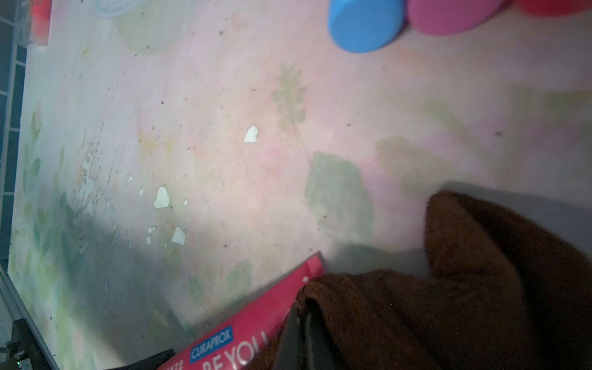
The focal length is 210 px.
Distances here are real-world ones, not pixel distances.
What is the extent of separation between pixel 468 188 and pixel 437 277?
0.034 metres

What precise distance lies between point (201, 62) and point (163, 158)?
79 millimetres

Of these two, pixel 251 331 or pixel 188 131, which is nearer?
pixel 251 331

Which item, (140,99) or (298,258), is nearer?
(298,258)

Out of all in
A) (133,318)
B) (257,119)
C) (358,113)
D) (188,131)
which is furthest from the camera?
(133,318)

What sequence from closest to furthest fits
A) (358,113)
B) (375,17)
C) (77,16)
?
(375,17), (358,113), (77,16)

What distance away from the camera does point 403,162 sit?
9.0cm

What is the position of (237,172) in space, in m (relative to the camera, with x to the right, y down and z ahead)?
(-0.039, -0.010, 0.136)

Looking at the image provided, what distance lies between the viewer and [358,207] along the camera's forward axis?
0.099m

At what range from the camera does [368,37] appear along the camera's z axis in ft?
0.280

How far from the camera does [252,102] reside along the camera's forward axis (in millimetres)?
132

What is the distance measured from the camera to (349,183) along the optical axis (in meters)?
0.101

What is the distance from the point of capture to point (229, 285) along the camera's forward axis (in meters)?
0.135

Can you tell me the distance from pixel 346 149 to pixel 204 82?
12.1 centimetres

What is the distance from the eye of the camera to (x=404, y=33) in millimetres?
92

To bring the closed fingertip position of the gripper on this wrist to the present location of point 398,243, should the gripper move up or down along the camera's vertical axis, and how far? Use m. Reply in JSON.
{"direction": "up", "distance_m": 0.029}

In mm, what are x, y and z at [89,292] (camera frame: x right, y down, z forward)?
(-238, 109, 237)

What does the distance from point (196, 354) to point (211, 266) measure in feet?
0.154

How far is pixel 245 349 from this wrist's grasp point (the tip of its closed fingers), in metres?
0.041

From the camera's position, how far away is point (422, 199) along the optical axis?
0.086 metres

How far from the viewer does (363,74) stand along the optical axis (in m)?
0.100

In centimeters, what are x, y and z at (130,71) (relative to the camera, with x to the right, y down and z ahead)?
(-16.7, -11.1, 20.8)

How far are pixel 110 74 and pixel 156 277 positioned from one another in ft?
0.701

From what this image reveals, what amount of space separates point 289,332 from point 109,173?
25.5 centimetres

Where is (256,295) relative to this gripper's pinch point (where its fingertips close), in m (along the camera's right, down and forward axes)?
(-0.025, 0.008, 0.030)

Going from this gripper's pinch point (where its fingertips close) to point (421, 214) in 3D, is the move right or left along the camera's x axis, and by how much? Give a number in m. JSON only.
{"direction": "right", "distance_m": 0.051}

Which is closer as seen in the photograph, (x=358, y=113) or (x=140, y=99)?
(x=358, y=113)
